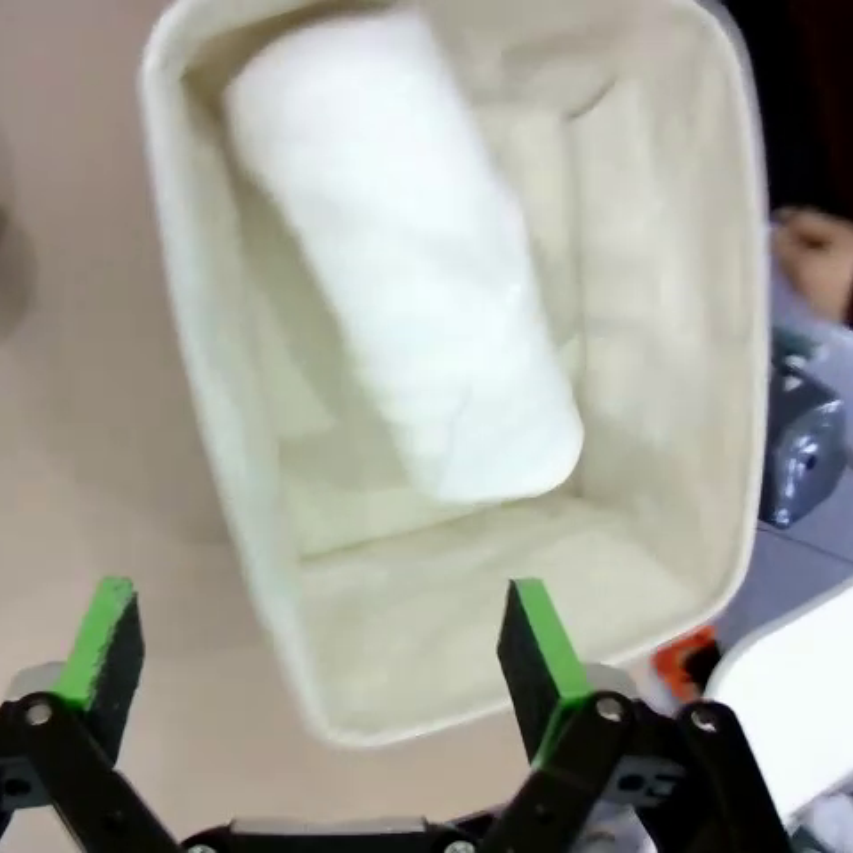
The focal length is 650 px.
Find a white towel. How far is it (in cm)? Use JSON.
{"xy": [413, 267], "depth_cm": 22.2}
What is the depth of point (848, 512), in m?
1.420
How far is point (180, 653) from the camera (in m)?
0.360
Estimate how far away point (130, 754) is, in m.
0.383
